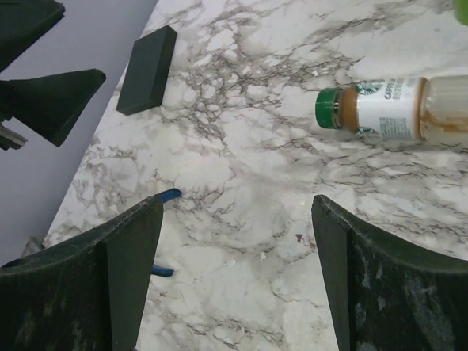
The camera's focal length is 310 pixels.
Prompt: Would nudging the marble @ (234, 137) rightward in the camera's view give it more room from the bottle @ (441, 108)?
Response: no

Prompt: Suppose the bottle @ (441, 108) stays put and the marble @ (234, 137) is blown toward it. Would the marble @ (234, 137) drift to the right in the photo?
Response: yes

